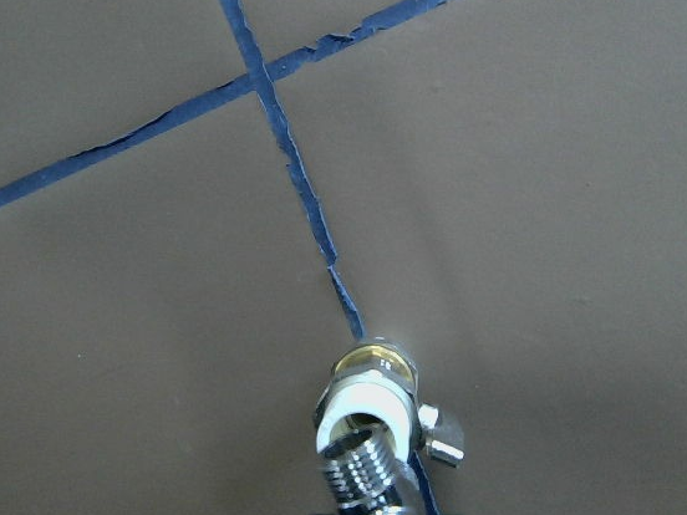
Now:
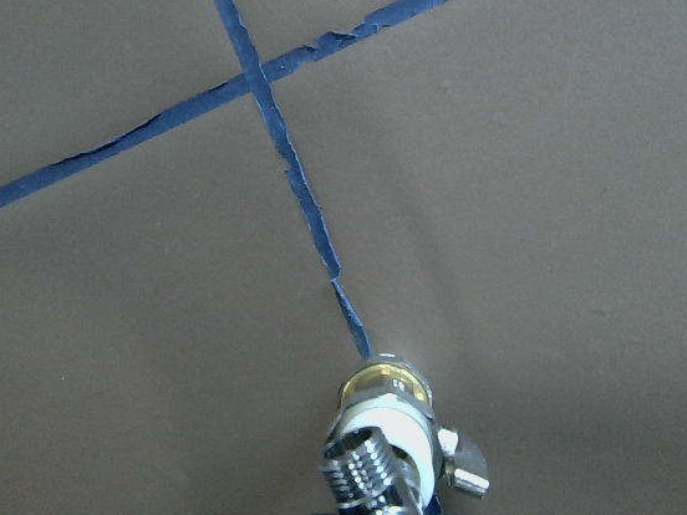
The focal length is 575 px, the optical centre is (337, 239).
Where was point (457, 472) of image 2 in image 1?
[434, 443]
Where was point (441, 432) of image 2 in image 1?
[422, 408]
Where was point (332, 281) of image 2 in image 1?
[329, 269]
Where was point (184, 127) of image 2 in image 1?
[193, 123]
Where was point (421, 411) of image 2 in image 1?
[402, 387]
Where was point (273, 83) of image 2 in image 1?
[275, 83]
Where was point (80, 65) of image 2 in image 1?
[96, 64]
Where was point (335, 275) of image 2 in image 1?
[331, 263]
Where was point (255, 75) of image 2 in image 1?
[259, 74]
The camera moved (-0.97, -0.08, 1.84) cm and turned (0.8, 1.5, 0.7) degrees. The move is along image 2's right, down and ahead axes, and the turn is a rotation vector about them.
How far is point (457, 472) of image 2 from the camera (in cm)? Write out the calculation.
Same point in image 1: (434, 443)
Lens distortion: small
Corrected for the turn = (434, 443) rotated by (-0.8, -1.5, -0.7) degrees = (422, 450)
Parallax in x = 422 - 457 = -35 px
Pixels from centre = 422 - 337 = 85 px
Depth = (focal length * move right - pixels from centre * move ahead) / parallax = (575 * (-0.97) - 85 * 1.84) / (-35) = (-557.75 - 156.4) / (-35) = -714.15 / (-35) = 20.4 cm
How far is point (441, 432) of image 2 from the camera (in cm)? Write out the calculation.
Same point in image 1: (422, 408)
Lens distortion: small
Corrected for the turn = (422, 408) rotated by (-0.8, -1.5, -0.7) degrees = (409, 415)
Parallax in x = 409 - 441 = -32 px
Pixels from centre = 409 - 337 = 72 px
Depth = (focal length * move right - pixels from centre * move ahead) / parallax = (575 * (-0.97) - 72 * 1.84) / (-32) = (-557.75 - 132.48) / (-32) = -690.23 / (-32) = 21.6 cm
